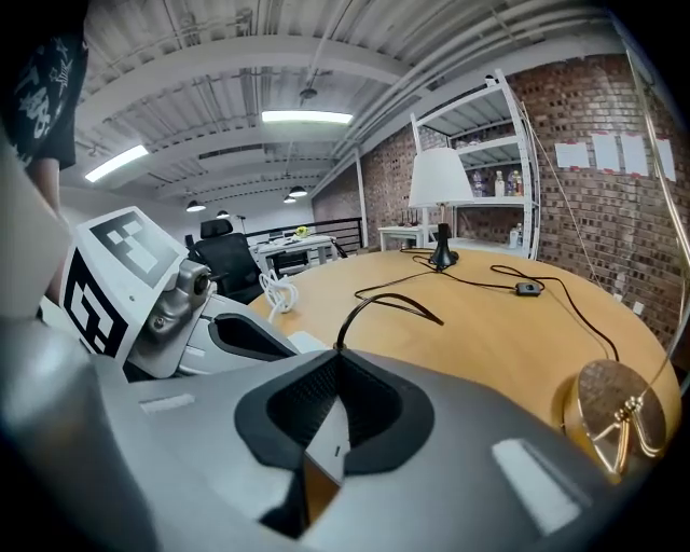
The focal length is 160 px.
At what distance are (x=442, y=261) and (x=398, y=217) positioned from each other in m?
2.231

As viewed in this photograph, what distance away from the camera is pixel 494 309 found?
0.216 meters

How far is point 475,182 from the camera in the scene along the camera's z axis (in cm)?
94.1

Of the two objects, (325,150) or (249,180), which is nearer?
(325,150)

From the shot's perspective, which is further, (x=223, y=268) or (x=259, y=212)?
(x=259, y=212)

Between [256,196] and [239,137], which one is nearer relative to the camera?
[239,137]

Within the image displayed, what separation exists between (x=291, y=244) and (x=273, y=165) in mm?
3191

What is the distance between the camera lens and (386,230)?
2.045 meters

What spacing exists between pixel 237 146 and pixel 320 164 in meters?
2.198

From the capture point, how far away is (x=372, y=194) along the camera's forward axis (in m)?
2.902

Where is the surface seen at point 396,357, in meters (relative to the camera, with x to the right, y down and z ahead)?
(0.061, 0.103, 0.175)

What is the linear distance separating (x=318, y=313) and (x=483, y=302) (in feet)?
1.026

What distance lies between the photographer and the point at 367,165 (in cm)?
279.3

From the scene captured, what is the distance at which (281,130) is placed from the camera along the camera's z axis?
203.8 cm

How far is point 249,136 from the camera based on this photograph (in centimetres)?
191.7

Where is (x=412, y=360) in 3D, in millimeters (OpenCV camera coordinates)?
(78, 104, 166)

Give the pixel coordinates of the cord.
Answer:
[388,295]

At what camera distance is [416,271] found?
454 mm
